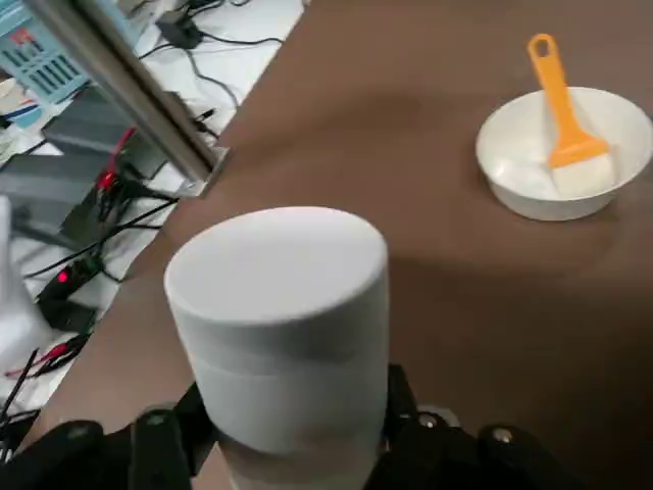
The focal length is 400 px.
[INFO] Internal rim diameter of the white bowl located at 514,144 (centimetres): 11
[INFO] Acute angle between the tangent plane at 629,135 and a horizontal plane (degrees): 61
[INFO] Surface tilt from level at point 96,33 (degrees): 89
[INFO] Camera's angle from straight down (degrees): 38
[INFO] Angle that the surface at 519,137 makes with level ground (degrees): 57
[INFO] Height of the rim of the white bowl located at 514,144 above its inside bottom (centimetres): 4
